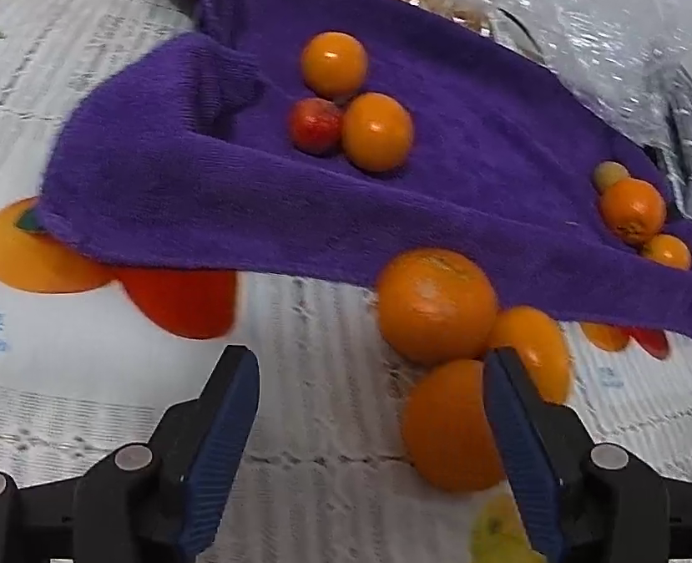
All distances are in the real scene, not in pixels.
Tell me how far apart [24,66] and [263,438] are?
181 millimetres

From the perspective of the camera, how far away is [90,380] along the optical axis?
0.122 meters

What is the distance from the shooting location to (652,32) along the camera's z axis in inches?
13.74

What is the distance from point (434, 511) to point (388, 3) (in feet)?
0.981

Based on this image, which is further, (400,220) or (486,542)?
(400,220)

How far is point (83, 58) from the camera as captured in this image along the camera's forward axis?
19.6 cm

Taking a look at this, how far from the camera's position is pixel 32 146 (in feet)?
0.511

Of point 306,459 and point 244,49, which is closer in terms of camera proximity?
point 306,459

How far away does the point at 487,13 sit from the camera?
1.204 ft

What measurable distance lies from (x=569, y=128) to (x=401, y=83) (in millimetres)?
158

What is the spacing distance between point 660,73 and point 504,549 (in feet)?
1.386

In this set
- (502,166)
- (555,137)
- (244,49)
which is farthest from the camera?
(555,137)

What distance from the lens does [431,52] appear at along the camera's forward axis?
0.327 m

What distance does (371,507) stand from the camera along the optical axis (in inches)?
5.33

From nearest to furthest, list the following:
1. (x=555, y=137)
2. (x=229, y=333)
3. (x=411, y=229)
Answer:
(x=229, y=333) → (x=411, y=229) → (x=555, y=137)

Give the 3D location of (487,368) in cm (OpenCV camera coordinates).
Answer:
(3.2, 2.1, 11.5)

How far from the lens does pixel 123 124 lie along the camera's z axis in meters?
0.138

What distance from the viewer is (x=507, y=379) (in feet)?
0.334

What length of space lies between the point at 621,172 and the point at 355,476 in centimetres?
29.1

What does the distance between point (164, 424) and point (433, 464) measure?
0.080m

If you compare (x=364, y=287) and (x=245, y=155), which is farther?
(x=364, y=287)

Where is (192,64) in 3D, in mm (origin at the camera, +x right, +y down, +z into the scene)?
(-55, -74, 162)

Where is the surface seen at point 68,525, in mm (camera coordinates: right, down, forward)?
(-45, 41, 68)
